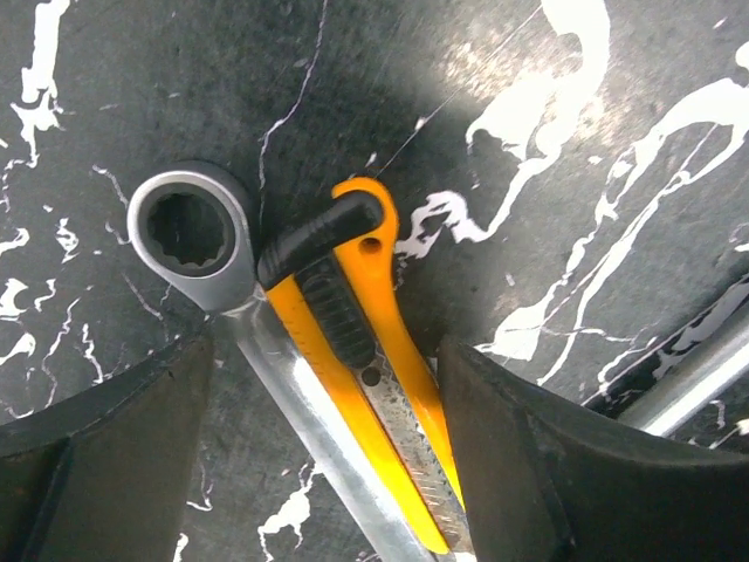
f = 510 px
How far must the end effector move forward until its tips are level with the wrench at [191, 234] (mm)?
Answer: 19mm
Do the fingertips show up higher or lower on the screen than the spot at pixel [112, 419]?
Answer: Higher
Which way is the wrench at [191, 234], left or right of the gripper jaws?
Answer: Left
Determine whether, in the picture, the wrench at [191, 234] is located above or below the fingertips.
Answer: Above
